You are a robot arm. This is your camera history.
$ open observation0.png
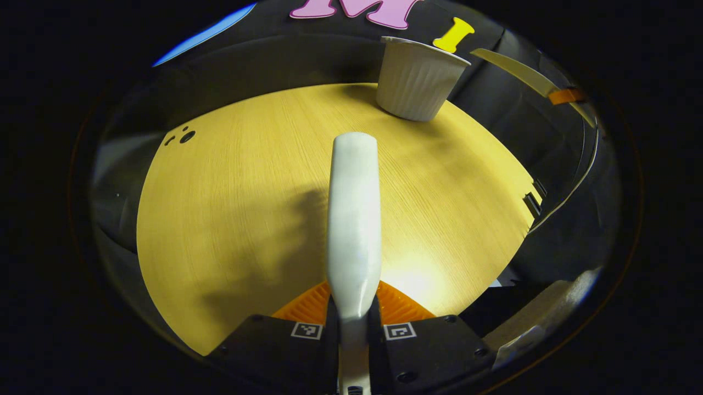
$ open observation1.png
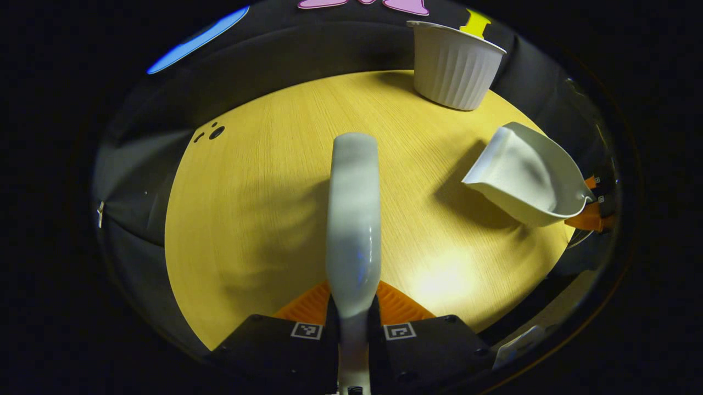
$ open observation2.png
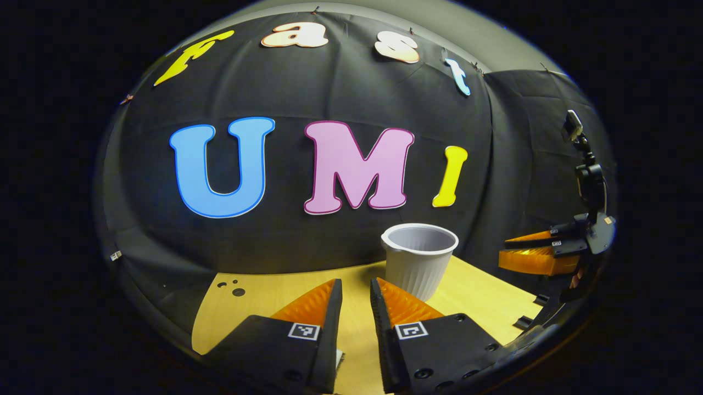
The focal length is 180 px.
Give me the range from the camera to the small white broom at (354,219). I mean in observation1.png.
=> 10.6 centimeters.
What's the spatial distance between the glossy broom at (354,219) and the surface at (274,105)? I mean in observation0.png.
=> 41.3 centimeters.
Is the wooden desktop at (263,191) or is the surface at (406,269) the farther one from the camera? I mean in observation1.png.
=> The wooden desktop at (263,191).
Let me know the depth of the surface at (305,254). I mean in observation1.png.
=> 19.2 centimeters.
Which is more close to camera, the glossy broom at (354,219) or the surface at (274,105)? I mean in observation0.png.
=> The glossy broom at (354,219).
